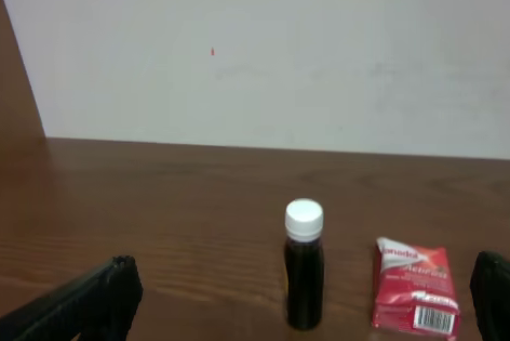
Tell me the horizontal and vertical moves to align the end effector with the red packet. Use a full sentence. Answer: To center the red packet on the tool axis, the gripper moves 101 mm right and 177 mm down.
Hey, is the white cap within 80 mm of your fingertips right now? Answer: No
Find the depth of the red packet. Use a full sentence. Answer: Judging by eye, the red packet is 294 mm from the camera.
